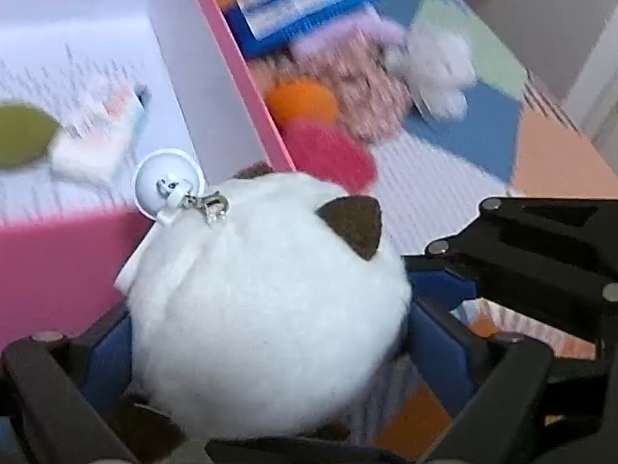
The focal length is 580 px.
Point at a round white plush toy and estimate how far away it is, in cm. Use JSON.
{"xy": [261, 307], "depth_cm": 12.7}
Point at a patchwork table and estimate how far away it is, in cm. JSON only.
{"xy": [548, 152], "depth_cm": 45.5}
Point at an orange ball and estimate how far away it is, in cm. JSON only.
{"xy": [304, 98], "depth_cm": 38.7}
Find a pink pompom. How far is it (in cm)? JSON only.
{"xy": [335, 152], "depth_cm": 35.3}
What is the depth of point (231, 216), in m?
0.145
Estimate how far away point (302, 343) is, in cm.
12.4
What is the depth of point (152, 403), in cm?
12.6
